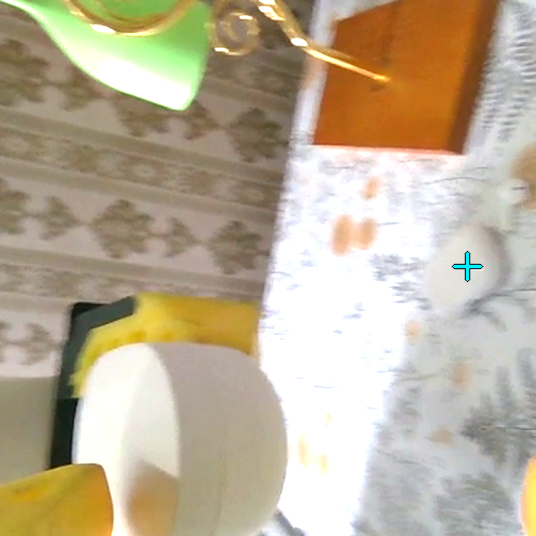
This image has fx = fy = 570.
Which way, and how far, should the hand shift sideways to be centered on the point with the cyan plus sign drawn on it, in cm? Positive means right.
+9.5
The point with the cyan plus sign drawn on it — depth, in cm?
34.3
